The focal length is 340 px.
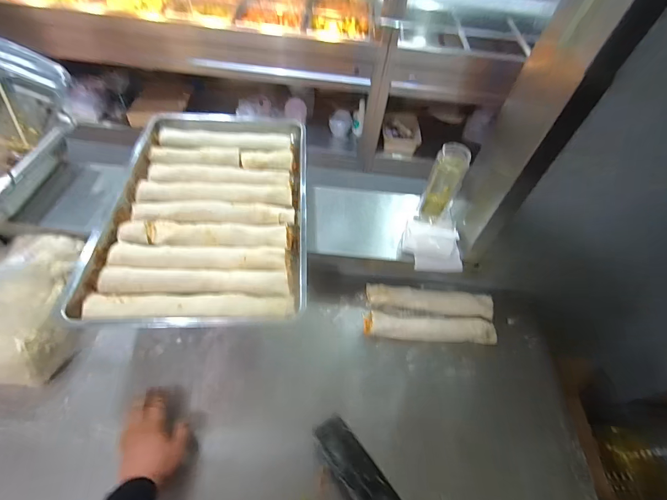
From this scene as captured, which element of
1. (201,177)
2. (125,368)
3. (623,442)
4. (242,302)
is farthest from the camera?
(623,442)

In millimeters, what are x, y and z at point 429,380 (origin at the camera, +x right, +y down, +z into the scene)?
(201, 274, 710)

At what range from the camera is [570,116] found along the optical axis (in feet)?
1.47

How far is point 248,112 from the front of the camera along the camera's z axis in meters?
2.17

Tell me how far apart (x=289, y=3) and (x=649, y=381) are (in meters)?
2.54

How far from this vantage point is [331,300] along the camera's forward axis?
0.77 meters

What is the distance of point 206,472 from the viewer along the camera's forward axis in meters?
0.58

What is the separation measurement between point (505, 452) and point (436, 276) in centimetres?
37.1

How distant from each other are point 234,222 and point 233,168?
0.17 metres

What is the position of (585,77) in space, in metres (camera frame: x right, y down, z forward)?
(0.308, -0.211, 0.413)

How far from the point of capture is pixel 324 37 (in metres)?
1.94

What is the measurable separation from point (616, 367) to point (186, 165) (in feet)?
5.33

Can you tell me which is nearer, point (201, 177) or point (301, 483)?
point (301, 483)

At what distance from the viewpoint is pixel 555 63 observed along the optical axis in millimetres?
470

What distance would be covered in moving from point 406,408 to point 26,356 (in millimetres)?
706

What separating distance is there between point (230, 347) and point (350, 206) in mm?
412

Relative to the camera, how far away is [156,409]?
0.57 meters

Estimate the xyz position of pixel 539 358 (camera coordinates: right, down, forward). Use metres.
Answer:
(0.447, 0.236, 0.733)

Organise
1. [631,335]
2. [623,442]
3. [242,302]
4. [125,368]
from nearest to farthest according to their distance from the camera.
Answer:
[242,302], [125,368], [631,335], [623,442]

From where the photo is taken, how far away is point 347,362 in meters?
0.71

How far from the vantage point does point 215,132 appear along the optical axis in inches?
33.76

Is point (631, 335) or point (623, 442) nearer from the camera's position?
point (631, 335)
